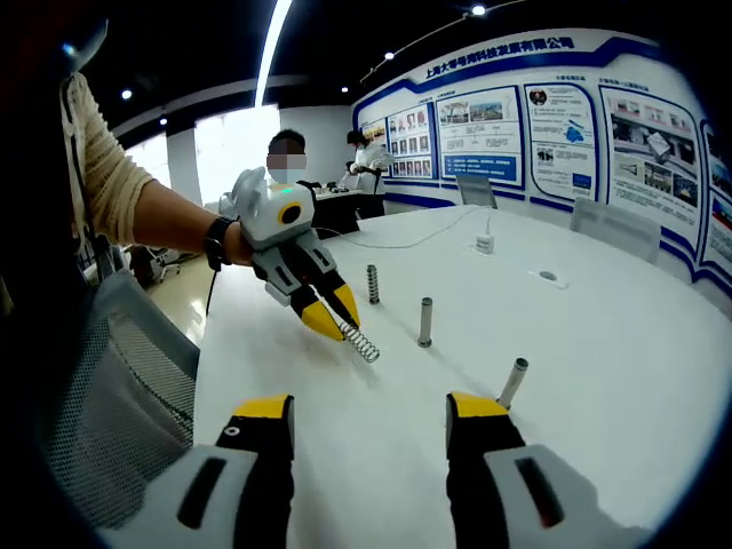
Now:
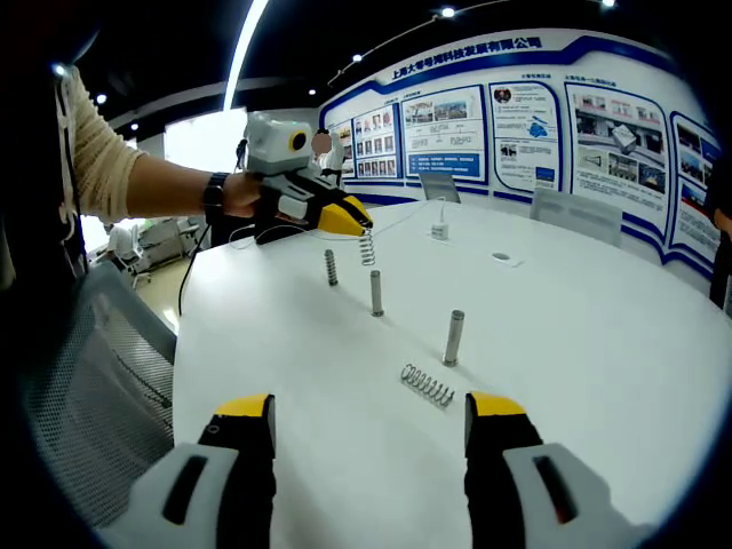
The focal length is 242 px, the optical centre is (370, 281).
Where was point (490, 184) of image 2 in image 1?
[526, 189]
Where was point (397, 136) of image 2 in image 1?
[432, 136]
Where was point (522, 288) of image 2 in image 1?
[570, 315]
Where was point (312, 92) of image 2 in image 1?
[345, 89]
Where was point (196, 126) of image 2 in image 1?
[227, 122]
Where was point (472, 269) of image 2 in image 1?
[521, 290]
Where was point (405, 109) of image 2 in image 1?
[440, 108]
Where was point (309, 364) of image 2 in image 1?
[350, 400]
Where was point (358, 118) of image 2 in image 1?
[392, 117]
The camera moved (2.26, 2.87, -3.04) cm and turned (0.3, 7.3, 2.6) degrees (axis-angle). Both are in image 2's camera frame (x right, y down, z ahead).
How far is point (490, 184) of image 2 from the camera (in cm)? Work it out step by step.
Match in image 1: (526, 189)
Lens distortion: too large to triangulate
Estimated depth ≈ 198.0 cm
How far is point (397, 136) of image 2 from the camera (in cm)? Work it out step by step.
Match in image 1: (432, 136)
Lens distortion: too large to triangulate
Estimated depth ≈ 269.6 cm
